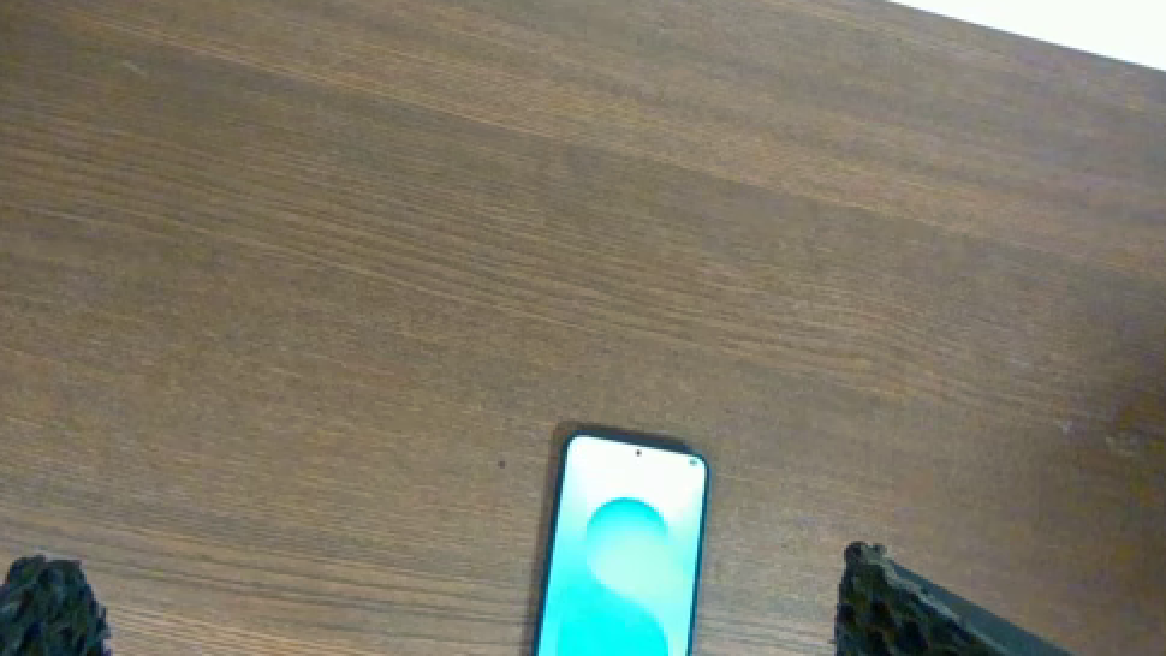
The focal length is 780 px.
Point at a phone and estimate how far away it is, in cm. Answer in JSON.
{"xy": [628, 520], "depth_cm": 38.7}
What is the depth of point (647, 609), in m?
0.378
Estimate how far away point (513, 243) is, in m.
0.422
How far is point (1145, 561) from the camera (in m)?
0.424
